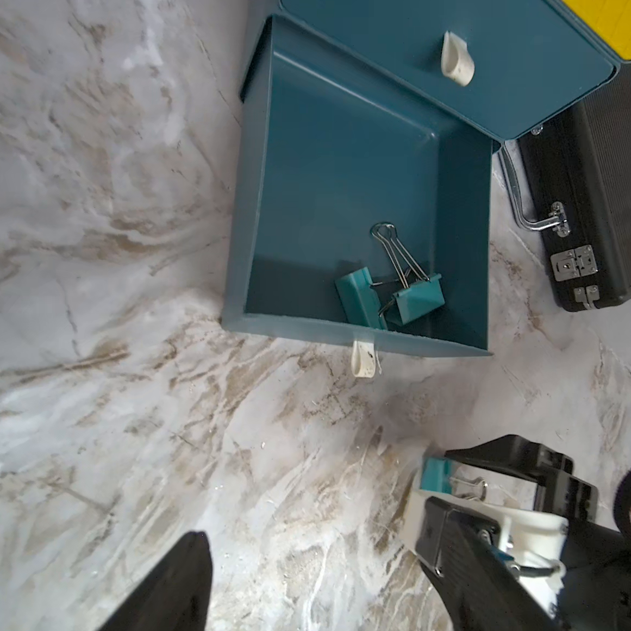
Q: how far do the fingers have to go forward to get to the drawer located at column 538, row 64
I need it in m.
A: 0.18m.
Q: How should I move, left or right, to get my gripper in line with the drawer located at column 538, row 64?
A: Right.
